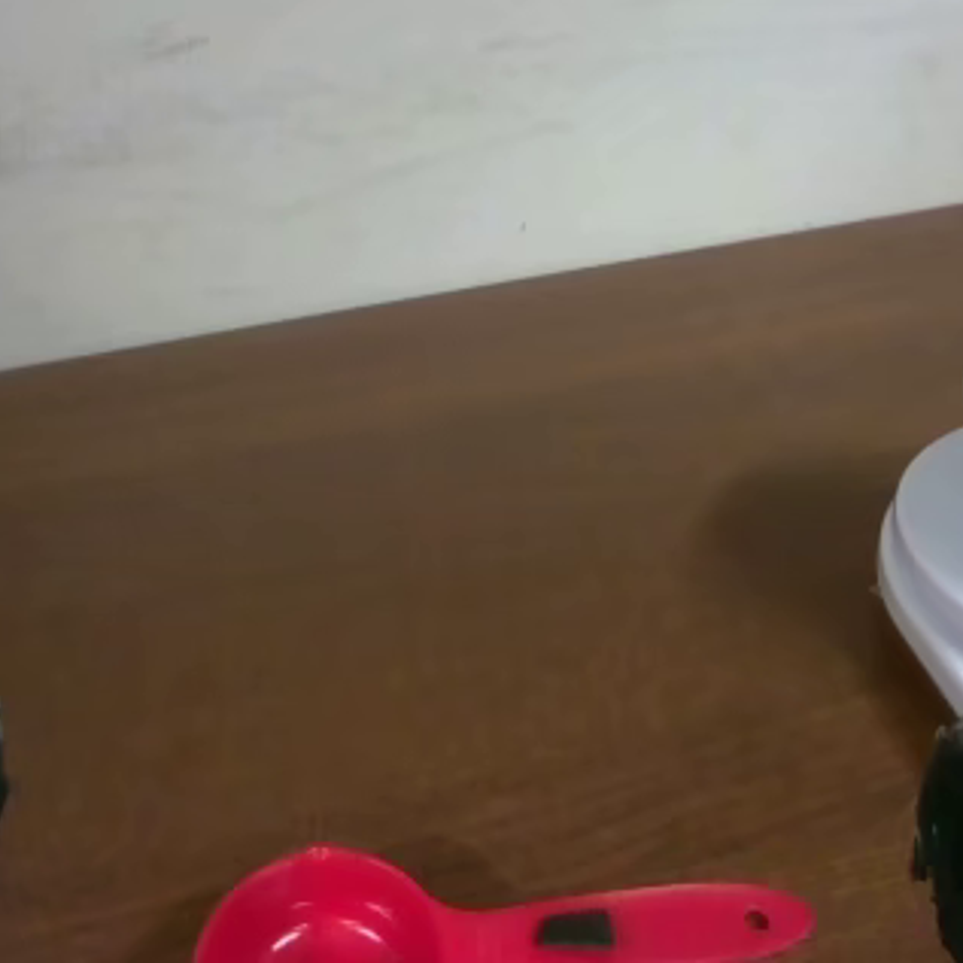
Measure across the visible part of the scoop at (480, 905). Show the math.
Real size ≈ 14.8 cm
Opposite edges: (220, 905), (803, 905)
Size in pixels = 803 - 220 = 583 px
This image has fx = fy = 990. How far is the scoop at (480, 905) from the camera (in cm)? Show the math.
Depth = focal length * real size / size in pixels = 990 * 14.8 / 583 = 25.1 cm
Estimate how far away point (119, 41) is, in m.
0.539
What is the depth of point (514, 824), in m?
0.288
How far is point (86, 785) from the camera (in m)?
0.319
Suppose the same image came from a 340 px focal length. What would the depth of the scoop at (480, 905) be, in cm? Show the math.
Depth = focal length * real size / size in pixels = 340 * 14.8 / 583 = 8.6 cm
